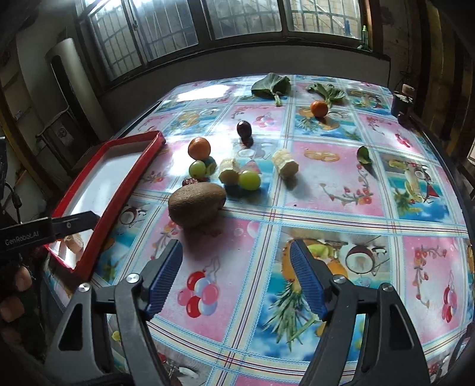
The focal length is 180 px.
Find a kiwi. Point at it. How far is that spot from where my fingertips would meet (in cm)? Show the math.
Where the fingertips would meet: pixel (237, 246), depth ~ 12.9 cm
Kiwi: pixel (195, 204), depth ~ 17.3 cm
Forward = object depth - fingertip depth = 17.3 - 12.9 = 4.4 cm
Right of the fingertips ~ -4.0 cm
Down from the fingertips ~ -2.8 cm
Straight-line distance = sqrt(forward**2 + right**2 + down**2) = sqrt(4.4**2 + (-4.0)**2 + (-2.8)**2) = 6.6 cm
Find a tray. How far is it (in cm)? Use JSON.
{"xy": [101, 189], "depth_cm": 28.5}
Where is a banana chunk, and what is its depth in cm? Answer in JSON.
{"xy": [286, 165], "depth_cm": 20.3}
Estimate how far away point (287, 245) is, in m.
0.165
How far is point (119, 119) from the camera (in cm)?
157.3
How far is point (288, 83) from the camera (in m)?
0.412
